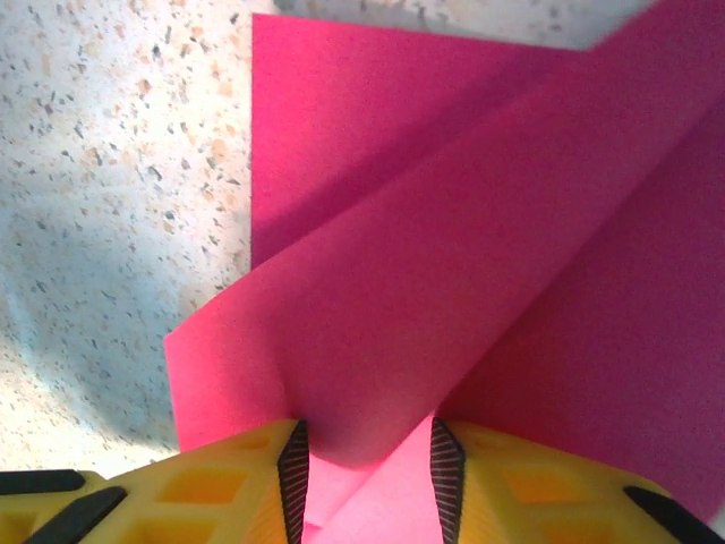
Looking through the camera, the spot at pixel (573, 303) is about 2.7 in away.
The estimated distance from the spot at pixel (412, 196) to the spot at pixel (158, 173) is 2.7 in.
Along the camera's viewing axis, the spot at pixel (299, 24) is 3.0 in out.
In the comparison between the spot at pixel (24, 193) and the spot at pixel (158, 173), the closer to the camera is the spot at pixel (158, 173).
The distance between the lens and the spot at pixel (256, 503) is 2.4 in.
